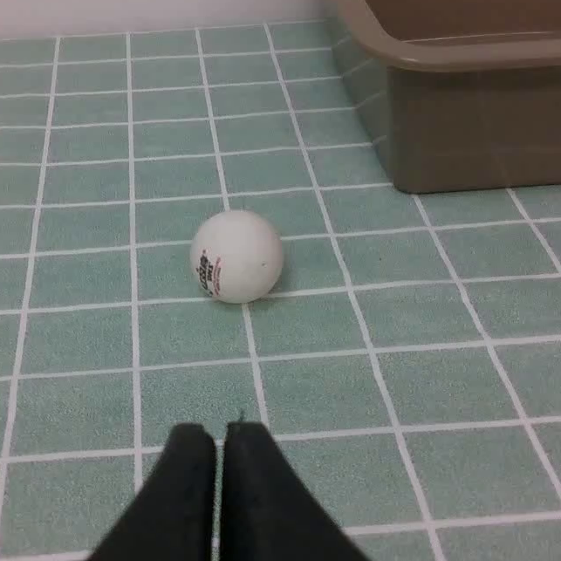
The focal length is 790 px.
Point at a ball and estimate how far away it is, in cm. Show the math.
Location: (235, 247)
Endpoints: (190, 256), (283, 256)
Span in the image = 283 - 190 = 93 px
Actual span ≈ 3.8 cm
Distance from the camera = focal length · actual span / span in the image = 790 · 3.8 / 93 = 32.3 cm
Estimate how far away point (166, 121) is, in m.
0.457
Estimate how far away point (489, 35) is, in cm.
51.6
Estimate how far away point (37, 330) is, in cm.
32.7
